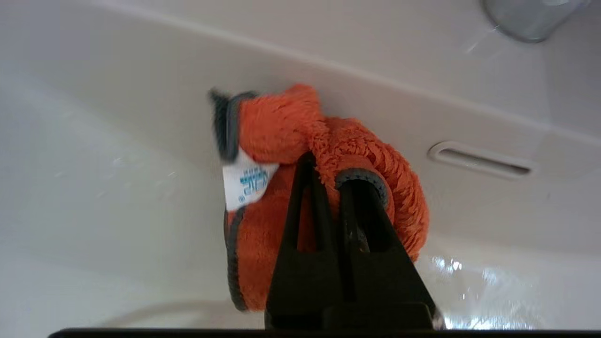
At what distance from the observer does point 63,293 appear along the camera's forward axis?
0.175 m

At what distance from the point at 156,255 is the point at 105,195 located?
5.0cm

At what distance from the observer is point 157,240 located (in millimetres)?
199

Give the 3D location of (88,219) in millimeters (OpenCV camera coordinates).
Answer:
(-132, 29, 188)

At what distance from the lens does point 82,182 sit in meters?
0.190

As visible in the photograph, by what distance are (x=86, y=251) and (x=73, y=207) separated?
28mm

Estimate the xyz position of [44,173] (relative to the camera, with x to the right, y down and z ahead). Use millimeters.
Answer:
(-154, 0, 181)

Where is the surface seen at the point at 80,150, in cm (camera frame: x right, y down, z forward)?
(-14.0, -1.4, 19.1)

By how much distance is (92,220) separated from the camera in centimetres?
18.9

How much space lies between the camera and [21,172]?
175 mm

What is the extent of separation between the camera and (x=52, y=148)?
18.5 cm

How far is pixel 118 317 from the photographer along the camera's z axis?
0.593ft

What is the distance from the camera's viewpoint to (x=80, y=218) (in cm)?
18.6

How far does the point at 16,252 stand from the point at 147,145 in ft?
0.301

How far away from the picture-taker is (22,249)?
17.2cm

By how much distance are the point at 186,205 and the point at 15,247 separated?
9.3cm

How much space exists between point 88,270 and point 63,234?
0.086 ft

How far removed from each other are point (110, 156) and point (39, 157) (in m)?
0.036
